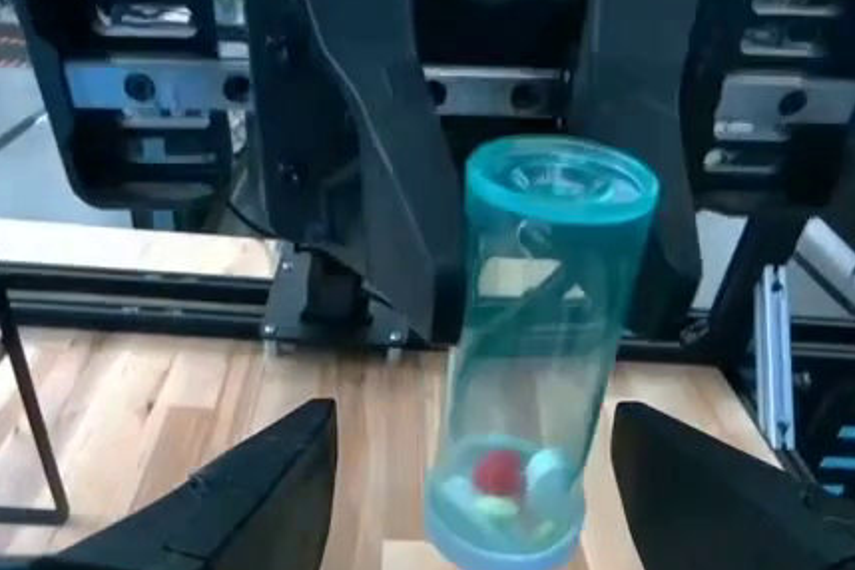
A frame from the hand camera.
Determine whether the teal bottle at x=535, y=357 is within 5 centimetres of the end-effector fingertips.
Yes.
